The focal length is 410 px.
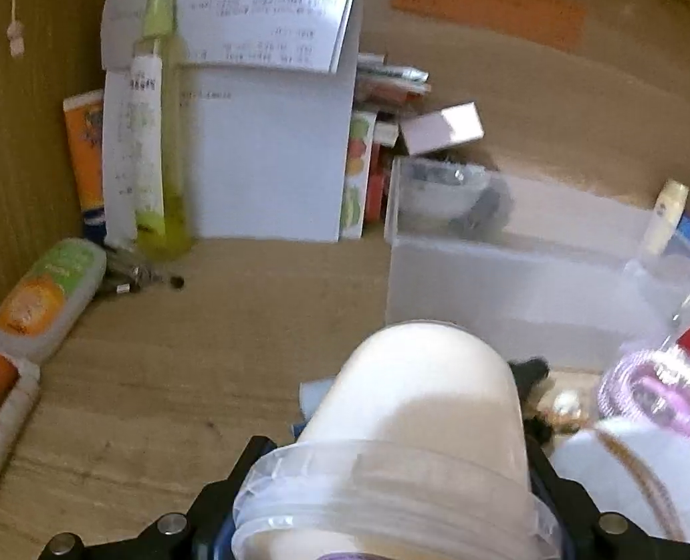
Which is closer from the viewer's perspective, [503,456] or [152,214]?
[503,456]

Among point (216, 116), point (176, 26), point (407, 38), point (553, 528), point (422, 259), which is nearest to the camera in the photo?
point (553, 528)

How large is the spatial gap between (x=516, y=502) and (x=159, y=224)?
0.303 metres

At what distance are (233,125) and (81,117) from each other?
5.20 inches

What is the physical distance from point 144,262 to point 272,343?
0.143 metres

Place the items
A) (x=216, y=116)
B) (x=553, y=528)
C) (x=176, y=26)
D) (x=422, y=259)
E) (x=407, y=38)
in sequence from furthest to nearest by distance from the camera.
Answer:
(x=407, y=38) → (x=216, y=116) → (x=176, y=26) → (x=422, y=259) → (x=553, y=528)

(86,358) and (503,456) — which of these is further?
(86,358)

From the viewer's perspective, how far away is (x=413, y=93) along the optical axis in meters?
0.302

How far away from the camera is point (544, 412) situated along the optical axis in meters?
0.193

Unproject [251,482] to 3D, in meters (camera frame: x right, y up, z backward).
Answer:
(-0.019, -0.038, -0.072)

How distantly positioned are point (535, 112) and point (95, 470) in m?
0.490

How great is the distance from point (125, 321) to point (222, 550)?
214mm

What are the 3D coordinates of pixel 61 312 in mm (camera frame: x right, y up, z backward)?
(-180, -13, -215)

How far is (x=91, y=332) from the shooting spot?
22.9 centimetres

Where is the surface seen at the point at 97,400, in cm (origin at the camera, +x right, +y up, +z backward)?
(-13.4, -5.8, -18.3)

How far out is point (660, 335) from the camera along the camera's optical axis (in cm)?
19.7

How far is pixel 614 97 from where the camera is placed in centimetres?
37.3

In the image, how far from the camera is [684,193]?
368mm

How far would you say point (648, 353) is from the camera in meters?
0.141

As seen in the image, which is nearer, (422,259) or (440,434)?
(440,434)

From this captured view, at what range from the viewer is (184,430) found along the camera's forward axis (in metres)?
0.174

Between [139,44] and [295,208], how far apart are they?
0.612ft

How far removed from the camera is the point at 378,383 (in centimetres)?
9.1
